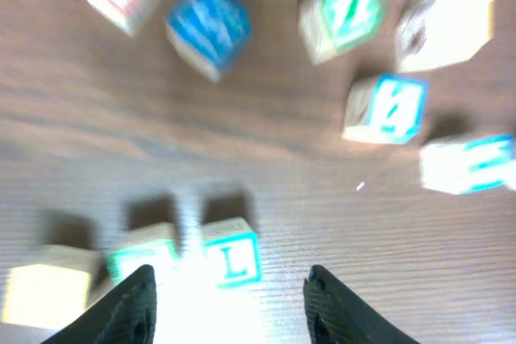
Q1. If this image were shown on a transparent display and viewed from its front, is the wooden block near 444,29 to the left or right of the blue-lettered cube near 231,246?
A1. right

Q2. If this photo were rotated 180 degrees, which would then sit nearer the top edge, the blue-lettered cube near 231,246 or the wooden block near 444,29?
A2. the blue-lettered cube

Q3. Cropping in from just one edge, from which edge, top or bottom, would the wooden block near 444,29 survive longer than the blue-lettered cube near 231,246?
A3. bottom

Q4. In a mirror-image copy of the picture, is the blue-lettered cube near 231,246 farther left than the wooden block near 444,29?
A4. no

